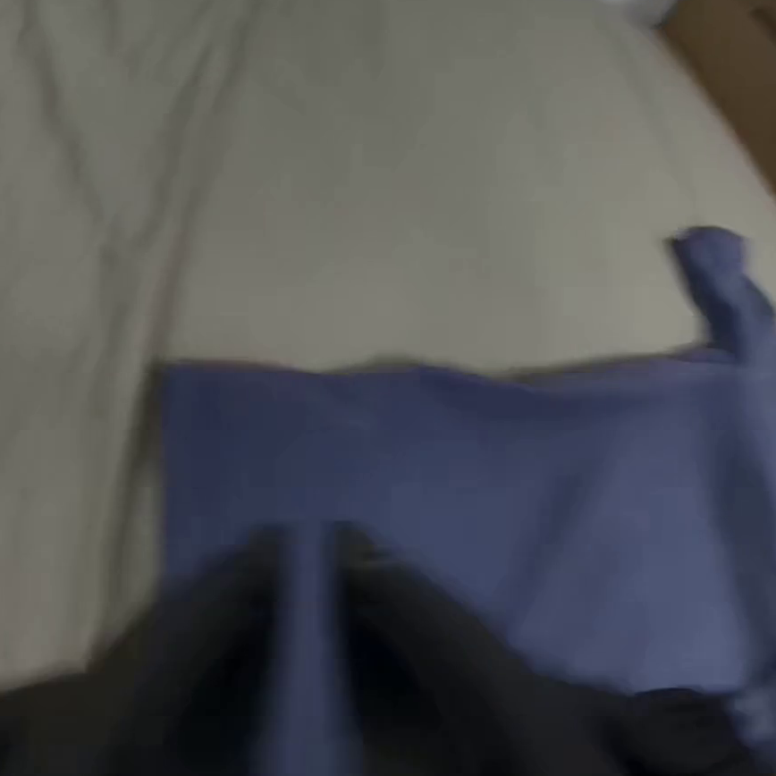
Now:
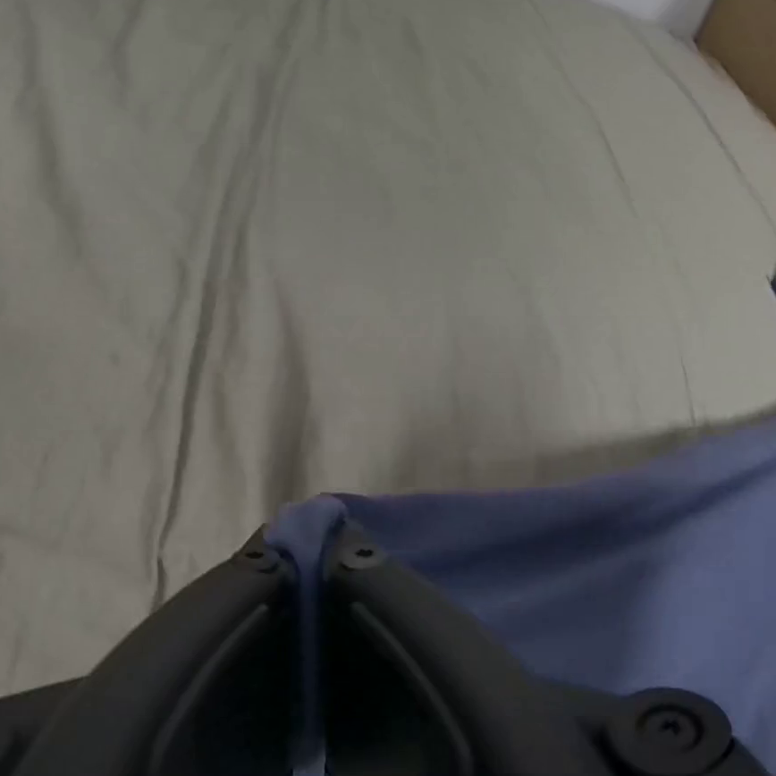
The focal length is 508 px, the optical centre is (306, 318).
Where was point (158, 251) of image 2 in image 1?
[148, 180]
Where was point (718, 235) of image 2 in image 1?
[638, 208]
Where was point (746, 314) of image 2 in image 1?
[653, 278]
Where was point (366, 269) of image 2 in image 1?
[319, 206]
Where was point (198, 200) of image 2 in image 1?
[182, 139]
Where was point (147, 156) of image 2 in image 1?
[139, 98]
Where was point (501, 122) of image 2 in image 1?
[450, 89]
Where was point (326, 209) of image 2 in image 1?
[290, 154]
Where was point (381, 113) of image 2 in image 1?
[344, 73]
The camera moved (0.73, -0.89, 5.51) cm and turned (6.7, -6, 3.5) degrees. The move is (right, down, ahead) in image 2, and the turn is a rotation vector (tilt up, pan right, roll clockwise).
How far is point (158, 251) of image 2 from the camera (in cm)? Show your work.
In image 1: (148, 180)
Lens distortion: too large to triangulate
Depth by eye ≈ 24.6 cm
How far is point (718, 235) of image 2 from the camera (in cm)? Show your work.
In image 1: (638, 208)
Lens distortion: too large to triangulate
Depth by eye ≈ 33.2 cm
